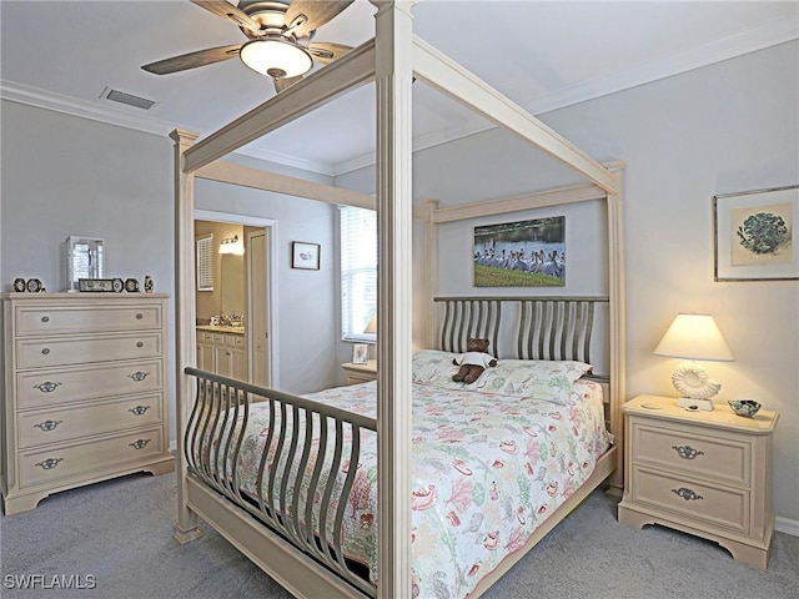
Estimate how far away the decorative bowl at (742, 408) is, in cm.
236.0
